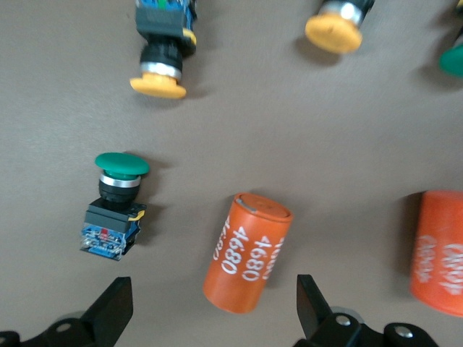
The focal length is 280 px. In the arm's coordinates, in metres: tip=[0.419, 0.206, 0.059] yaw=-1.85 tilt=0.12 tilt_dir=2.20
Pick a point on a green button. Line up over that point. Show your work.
Green button: pixel (451, 63)
Going straight down, the gripper lands at: (223, 254)
Error right in the picture ≈ 0.158 m
Error up in the picture ≈ 0.130 m
Picture right, in the arm's axes = (cos(yaw), sin(yaw)) = (cos(-1.85), sin(-1.85)) = (-0.276, -0.961)
Picture up, in the arm's axes = (-sin(yaw), cos(yaw)) = (0.961, -0.276)
Move = error right × picture right + error up × picture up = 0.158 × (-0.276, -0.961) + 0.130 × (0.961, -0.276) = (0.081, -0.188) m
Target = tip + move = (0.419, 0.206) + (0.081, -0.188) = (0.500, 0.018) m
Length of the move = √(0.081² + (-0.188)²) = 0.205 m
Lined up before moving (within 0.02 m)? 0.205 ≥ 0.02, so no
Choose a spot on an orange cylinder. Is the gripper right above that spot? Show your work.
Orange cylinder: pixel (257, 223)
Going straight down, the gripper lands at: (223, 254)
Error right in the picture ≈ 0.025 m
Error up in the picture ≈ 0.025 m
Picture right, in the arm's axes = (cos(yaw), sin(yaw)) = (cos(-1.85), sin(-1.85)) = (-0.276, -0.961)
Picture up, in the arm's axes = (-sin(yaw), cos(yaw)) = (0.961, -0.276)
Move = error right × picture right + error up × picture up = 0.025 × (-0.276, -0.961) + 0.025 × (0.961, -0.276) = (0.017, -0.031) m
Target = tip + move = (0.419, 0.206) + (0.017, -0.031) = (0.436, 0.175) m
Length of the move = √(0.017² + (-0.031)²) = 0.035 m
Lined up (within 0.02 m)? 0.035 ≥ 0.02, so no
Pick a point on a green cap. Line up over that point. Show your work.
Green cap: pixel (124, 166)
Going straight down, the gripper lands at: (223, 254)
Error right in the picture ≈ -0.069 m
Error up in the picture ≈ 0.063 m
Picture right, in the arm's axes = (cos(yaw), sin(yaw)) = (cos(-1.85), sin(-1.85)) = (-0.276, -0.961)
Picture up, in the arm's axes = (-sin(yaw), cos(yaw)) = (0.961, -0.276)
Move = error right × picture right + error up × picture up = -0.069 × (-0.276, -0.961) + 0.063 × (0.961, -0.276) = (0.080, 0.049) m
Target = tip + move = (0.419, 0.206) + (0.080, 0.049) = (0.499, 0.255) m
Length of the move = √(0.080² + 0.049²) = 0.094 m
Lined up before moving (within 0.02 m)? 0.094 ≥ 0.02, so no
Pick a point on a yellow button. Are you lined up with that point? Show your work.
Yellow button: pixel (335, 34)
Going straight down, the gripper lands at: (223, 254)
Error right in the picture ≈ 0.075 m
Error up in the picture ≈ 0.146 m
Picture right, in the arm's axes = (cos(yaw), sin(yaw)) = (cos(-1.85), sin(-1.85)) = (-0.276, -0.961)
Picture up, in the arm's axes = (-sin(yaw), cos(yaw)) = (0.961, -0.276)
Move = error right × picture right + error up × picture up = 0.075 × (-0.276, -0.961) + 0.146 × (0.961, -0.276) = (0.120, -0.112) m
Target = tip + move = (0.419, 0.206) + (0.120, -0.112) = (0.539, 0.094) m
Length of the move = √(0.120² + (-0.112)²) = 0.164 m
Lined up (within 0.02 m)? 0.164 ≥ 0.02, so no
